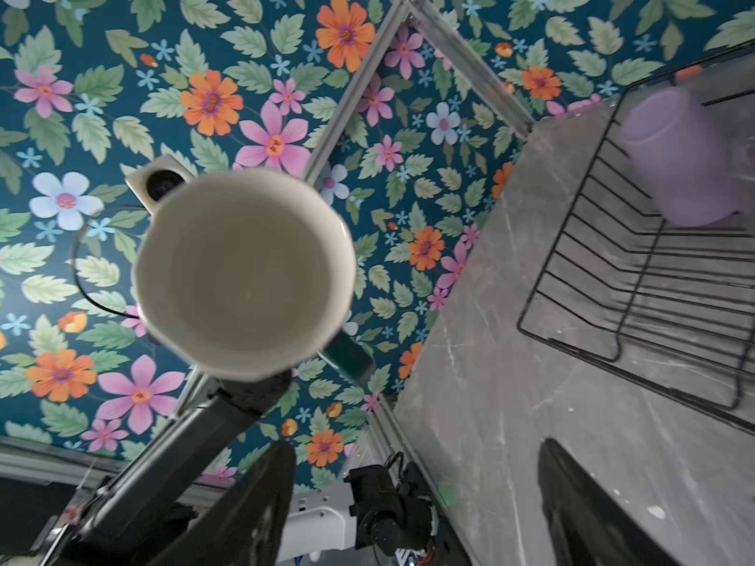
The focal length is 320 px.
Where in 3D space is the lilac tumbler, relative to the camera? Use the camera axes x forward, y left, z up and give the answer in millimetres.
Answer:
(302, -253, 110)
